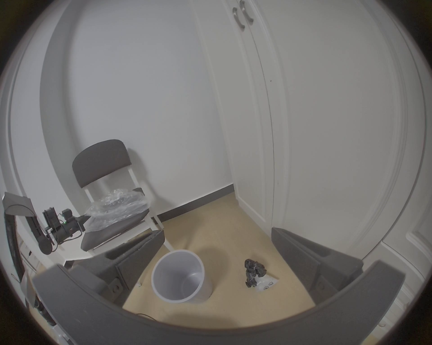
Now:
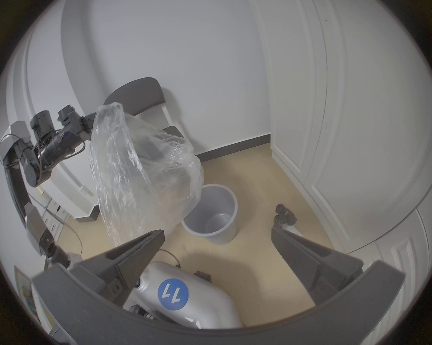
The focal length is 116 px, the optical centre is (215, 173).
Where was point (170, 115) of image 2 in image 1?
[136, 176]
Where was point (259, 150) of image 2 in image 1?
[226, 200]
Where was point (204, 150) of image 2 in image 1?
[173, 207]
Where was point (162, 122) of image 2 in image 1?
[129, 184]
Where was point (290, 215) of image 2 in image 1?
[259, 269]
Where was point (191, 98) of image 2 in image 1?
[156, 159]
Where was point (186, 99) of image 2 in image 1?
[151, 160]
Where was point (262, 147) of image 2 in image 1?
[227, 197]
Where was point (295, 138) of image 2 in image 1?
[254, 192]
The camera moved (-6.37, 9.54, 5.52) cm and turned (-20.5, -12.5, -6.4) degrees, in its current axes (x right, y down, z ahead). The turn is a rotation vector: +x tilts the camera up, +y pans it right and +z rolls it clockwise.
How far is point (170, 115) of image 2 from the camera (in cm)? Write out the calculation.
In image 1: (136, 176)
Lens distortion: too large to triangulate
Depth by eye ≈ 76.6 cm
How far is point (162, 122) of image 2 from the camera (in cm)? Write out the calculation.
In image 1: (129, 184)
Lens distortion: too large to triangulate
Depth by eye ≈ 79.2 cm
